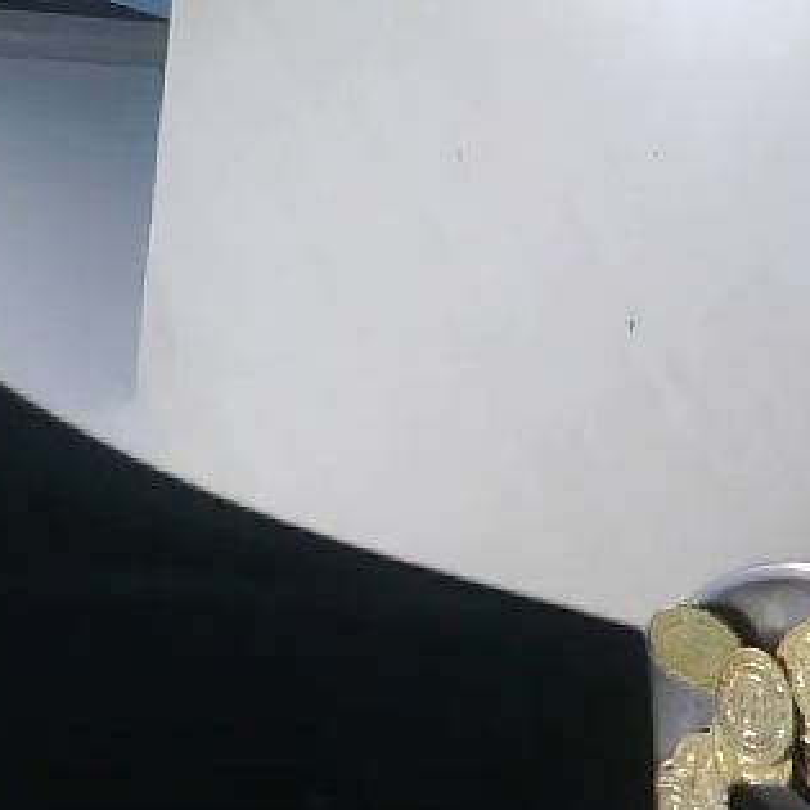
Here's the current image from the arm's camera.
**What's the minimum gripper opening that fits around the gold coin at x=690, y=639? Round it.**
~1 inch.

